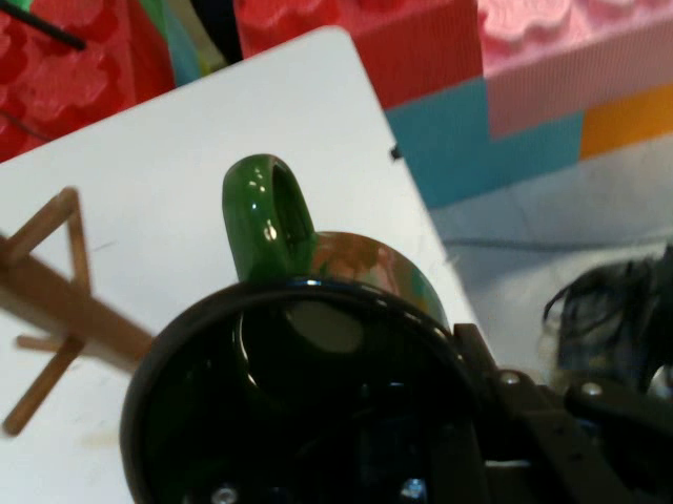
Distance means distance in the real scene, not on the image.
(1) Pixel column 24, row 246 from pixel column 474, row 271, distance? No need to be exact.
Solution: 94 centimetres
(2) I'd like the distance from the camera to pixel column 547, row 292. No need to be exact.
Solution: It's 108 centimetres away.
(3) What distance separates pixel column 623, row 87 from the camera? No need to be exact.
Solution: Estimated at 99 centimetres.
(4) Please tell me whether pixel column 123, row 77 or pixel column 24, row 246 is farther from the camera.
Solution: Pixel column 123, row 77 is further.
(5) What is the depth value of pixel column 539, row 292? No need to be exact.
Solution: Pixel column 539, row 292 sits about 109 centimetres away.
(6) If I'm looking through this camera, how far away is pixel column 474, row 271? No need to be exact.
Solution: Looks like 114 centimetres.
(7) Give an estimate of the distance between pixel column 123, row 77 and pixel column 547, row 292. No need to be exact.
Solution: Looks like 74 centimetres.
